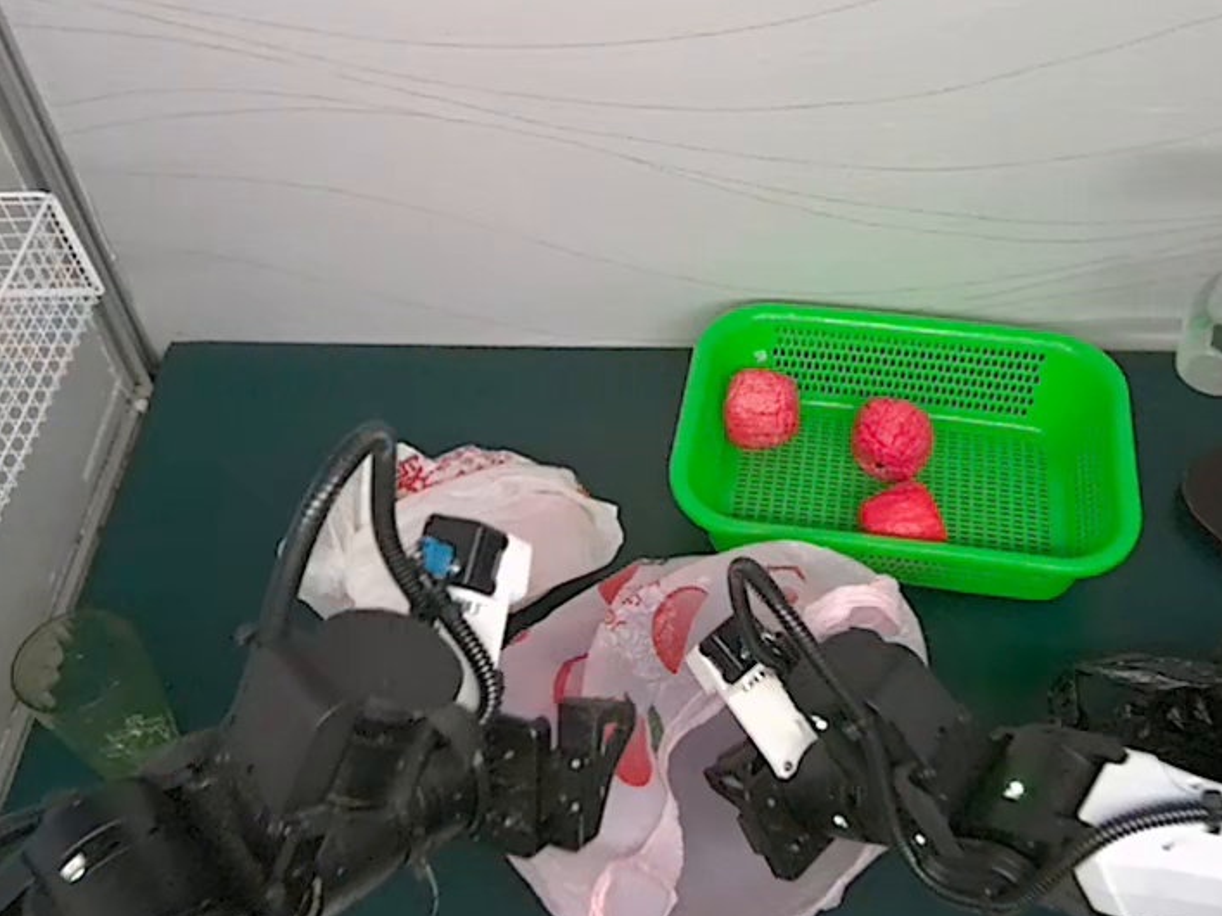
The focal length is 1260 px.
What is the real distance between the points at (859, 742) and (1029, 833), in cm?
8.7
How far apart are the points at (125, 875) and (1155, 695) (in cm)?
70.0
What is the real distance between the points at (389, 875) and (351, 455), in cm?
18.7
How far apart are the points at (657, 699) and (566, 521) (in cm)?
22.9
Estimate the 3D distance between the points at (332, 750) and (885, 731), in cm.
28.1
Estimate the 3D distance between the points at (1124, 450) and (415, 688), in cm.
75.5
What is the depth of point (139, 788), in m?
0.461
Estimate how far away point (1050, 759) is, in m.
0.608
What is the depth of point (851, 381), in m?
1.180
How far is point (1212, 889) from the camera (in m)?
0.527
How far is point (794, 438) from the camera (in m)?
1.154
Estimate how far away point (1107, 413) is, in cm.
107.8
